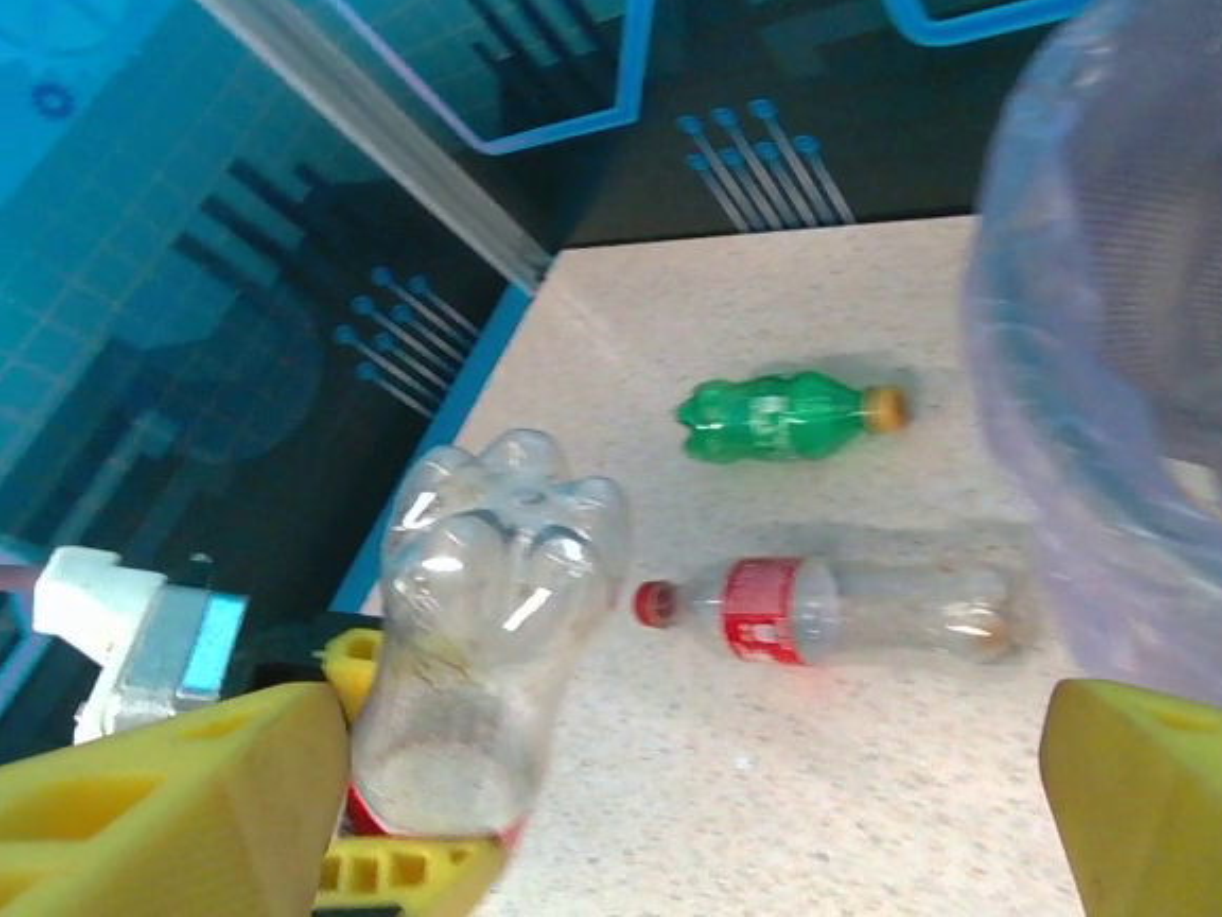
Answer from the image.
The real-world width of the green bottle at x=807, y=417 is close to 5.6 cm.
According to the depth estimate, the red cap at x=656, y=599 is 56.4 cm from the camera.
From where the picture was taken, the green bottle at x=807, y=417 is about 53.6 cm away.
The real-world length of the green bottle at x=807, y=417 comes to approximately 15.5 cm.
